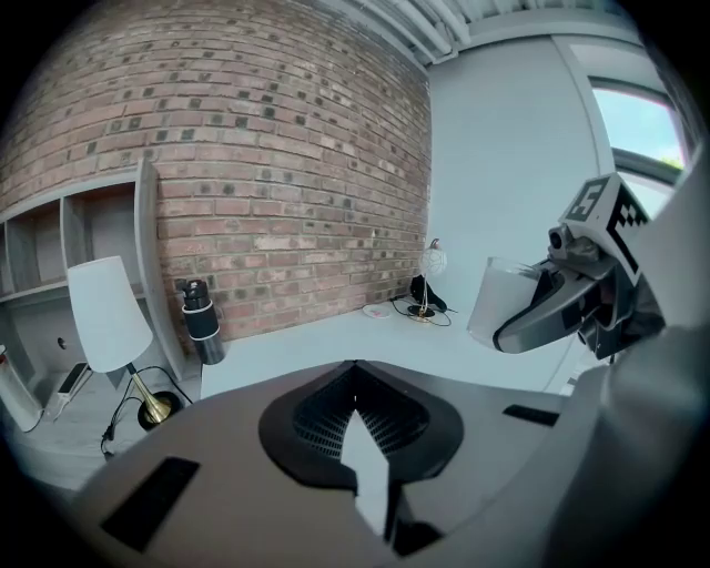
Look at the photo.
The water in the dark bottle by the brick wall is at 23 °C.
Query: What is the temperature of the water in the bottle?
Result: The water in the bottle is at 23 °C.
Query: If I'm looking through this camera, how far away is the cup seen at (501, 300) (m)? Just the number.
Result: 0.113
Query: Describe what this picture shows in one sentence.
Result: A wide-angle view past a grey gripper shows a white desk against a brick wall, with lamps, a dark bottle, a shelf unit and another robotic gripper holding a translucent cup.
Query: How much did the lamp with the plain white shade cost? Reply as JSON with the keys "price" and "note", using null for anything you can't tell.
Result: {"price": null, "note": "The photo does not show what the lamp cost."}
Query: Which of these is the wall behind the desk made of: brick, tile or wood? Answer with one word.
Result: Brick
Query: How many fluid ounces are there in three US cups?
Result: There are 24 US fluid ounces in three US cups.
